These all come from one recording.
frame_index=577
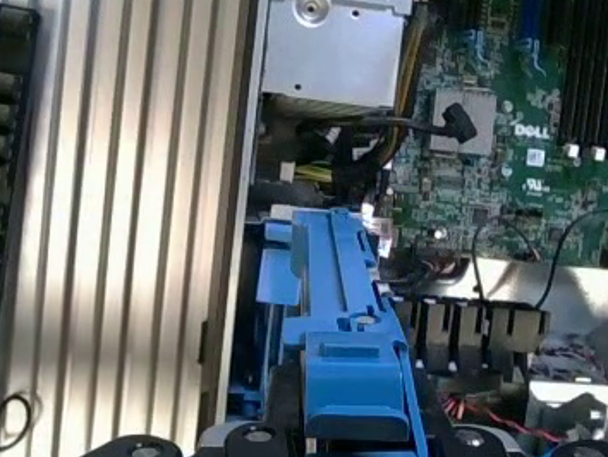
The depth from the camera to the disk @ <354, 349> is 5.0 in.
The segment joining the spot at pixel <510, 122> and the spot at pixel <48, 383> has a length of 14.7 in.
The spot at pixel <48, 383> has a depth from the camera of 18.7 in.
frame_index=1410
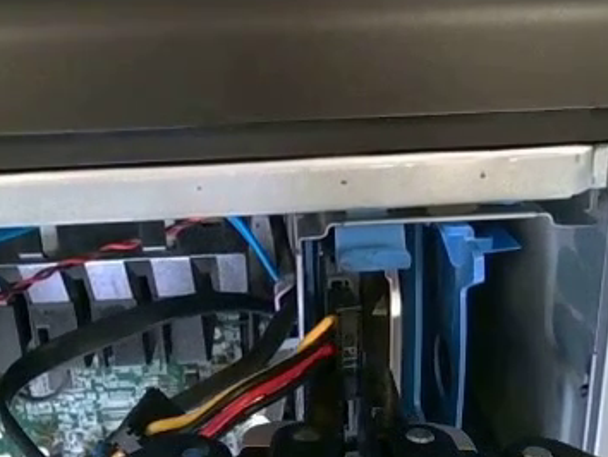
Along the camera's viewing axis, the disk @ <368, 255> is 6.0 in out.
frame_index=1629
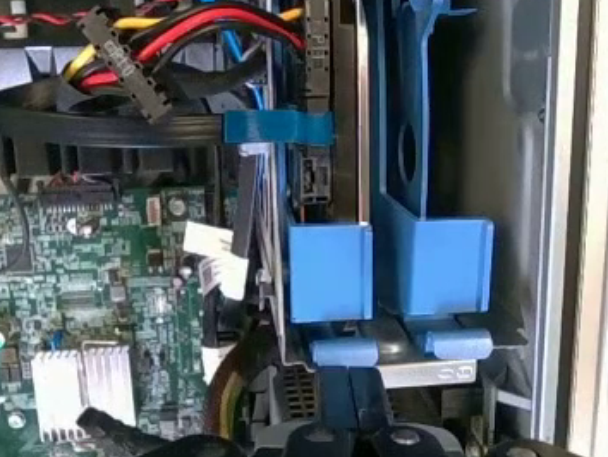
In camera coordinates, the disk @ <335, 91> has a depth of 6.8 in.
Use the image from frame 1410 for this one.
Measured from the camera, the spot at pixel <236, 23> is 4.8 in away.
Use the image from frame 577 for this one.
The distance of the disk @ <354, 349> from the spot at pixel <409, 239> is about 14.0 in.
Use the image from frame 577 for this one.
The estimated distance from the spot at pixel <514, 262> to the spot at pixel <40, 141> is 13.7 in.
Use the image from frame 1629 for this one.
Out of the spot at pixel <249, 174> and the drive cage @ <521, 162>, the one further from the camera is the spot at pixel <249, 174>.
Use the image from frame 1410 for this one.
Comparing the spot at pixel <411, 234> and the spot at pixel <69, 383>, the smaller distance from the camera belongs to the spot at pixel <411, 234>.
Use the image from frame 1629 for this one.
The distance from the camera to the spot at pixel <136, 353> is 12.8 in.
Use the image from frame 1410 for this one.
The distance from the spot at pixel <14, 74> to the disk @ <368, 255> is 3.2 in.
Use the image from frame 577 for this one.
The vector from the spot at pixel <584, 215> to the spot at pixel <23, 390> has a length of 16.5 in.
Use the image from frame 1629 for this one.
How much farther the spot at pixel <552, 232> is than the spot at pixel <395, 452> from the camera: 2.5 in.
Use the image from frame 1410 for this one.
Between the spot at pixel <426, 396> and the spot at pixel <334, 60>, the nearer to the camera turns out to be the spot at pixel <334, 60>.
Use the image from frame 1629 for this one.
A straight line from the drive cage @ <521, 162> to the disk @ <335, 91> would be 2.3 in long.
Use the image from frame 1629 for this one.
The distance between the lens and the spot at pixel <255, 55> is 7.5 in.
